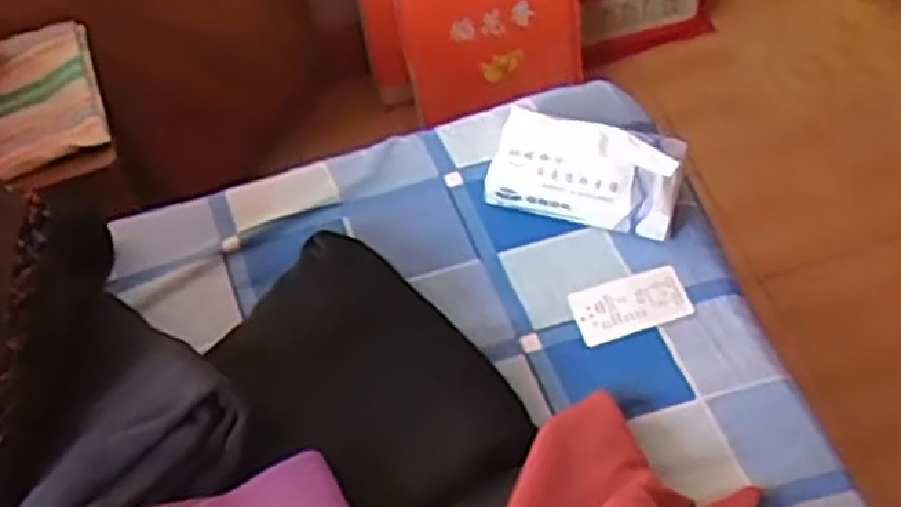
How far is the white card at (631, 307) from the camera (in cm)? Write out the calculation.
Endpoints: (575, 322), (684, 286)
Physical size ≈ 10.6 cm
Apparent size = √((684 − 575)² + (322 − 286)²) = 115 px
Focal length ≈ 960 px
Depth = focal length × physical size / apparent size = 960 × 10.6 / 115 = 88.5 cm
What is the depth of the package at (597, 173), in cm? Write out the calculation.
Endpoints: (494, 153), (679, 193)
Physical size ≈ 18.2 cm
Apparent size = √((679 − 494)² + (193 − 153)²) = 189 px
Depth = focal length × physical size / apparent size = 960 × 18.2 / 189 = 92.4 cm
